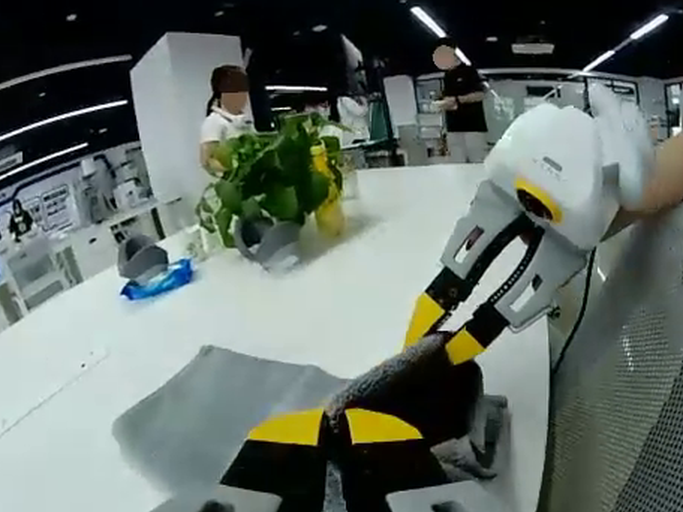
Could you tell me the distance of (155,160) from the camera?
10.709ft

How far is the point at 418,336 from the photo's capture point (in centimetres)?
20.7

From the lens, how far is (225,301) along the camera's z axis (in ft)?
1.703

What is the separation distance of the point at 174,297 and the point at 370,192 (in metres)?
0.822

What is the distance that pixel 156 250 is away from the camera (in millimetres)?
591

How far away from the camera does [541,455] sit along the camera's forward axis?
6.79 inches

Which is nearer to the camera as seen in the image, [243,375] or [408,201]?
[243,375]

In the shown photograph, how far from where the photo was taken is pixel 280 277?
57.5 centimetres

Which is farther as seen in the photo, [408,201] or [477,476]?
[408,201]

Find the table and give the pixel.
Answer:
(59, 349)

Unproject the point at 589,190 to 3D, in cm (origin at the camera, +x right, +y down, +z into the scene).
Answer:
(10.8, -2.9, 10.5)

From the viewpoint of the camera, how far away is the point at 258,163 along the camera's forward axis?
63.3 centimetres

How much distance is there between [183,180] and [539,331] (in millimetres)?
3493

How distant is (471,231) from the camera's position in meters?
0.194

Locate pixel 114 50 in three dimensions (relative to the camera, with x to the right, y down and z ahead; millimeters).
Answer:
(-2778, -2535, 2475)

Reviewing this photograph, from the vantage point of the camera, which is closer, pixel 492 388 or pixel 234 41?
pixel 492 388

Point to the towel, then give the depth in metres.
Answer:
(216, 401), 0.292 metres

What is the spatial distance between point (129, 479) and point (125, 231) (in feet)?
10.239

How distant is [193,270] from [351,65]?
1.671m
